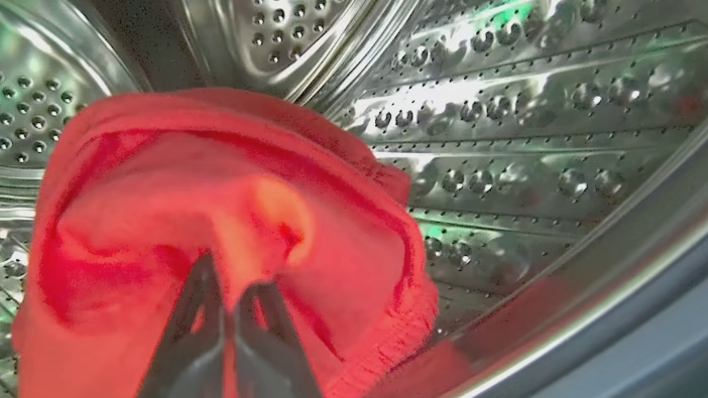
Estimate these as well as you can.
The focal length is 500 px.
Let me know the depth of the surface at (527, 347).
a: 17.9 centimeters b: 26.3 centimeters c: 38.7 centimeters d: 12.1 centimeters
a
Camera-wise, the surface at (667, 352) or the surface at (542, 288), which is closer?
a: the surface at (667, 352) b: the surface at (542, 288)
a
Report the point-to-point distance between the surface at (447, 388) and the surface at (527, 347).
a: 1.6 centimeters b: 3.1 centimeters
b
